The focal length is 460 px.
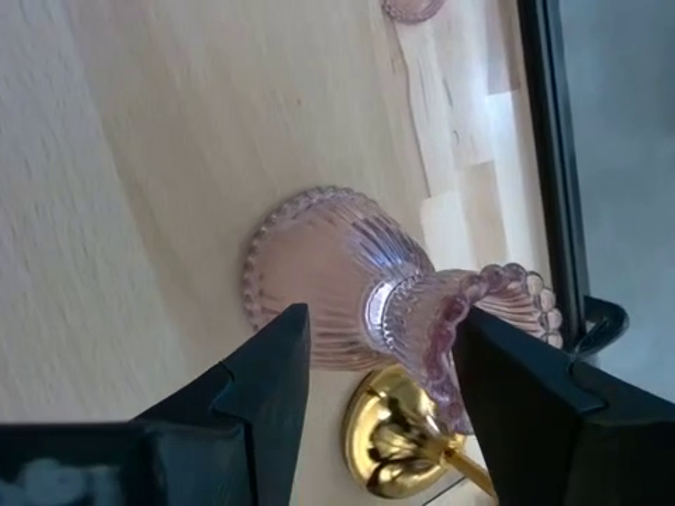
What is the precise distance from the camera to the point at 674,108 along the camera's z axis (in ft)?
6.613

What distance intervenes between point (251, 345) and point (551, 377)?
0.164 ft

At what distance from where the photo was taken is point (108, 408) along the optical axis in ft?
0.491

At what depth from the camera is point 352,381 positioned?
18.9cm

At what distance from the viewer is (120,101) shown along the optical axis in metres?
0.140

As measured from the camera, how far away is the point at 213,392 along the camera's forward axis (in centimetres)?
6.5

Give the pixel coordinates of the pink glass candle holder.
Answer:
(349, 288)

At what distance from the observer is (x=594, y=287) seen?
191.6cm

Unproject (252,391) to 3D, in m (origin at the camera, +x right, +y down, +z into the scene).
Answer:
(-0.012, 0.020, 0.066)

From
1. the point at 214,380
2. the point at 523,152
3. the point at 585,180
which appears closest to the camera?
the point at 214,380

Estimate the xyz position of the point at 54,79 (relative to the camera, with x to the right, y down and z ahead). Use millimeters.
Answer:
(-82, -50, 132)

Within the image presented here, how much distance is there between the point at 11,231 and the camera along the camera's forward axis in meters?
0.132

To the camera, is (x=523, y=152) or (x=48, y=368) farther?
(x=523, y=152)

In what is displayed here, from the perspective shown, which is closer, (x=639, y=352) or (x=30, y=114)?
(x=30, y=114)

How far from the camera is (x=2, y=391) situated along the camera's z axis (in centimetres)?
13.6

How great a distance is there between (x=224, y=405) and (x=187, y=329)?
0.103 metres

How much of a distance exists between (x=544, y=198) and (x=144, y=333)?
1.286ft

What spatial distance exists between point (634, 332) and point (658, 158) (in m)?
0.807
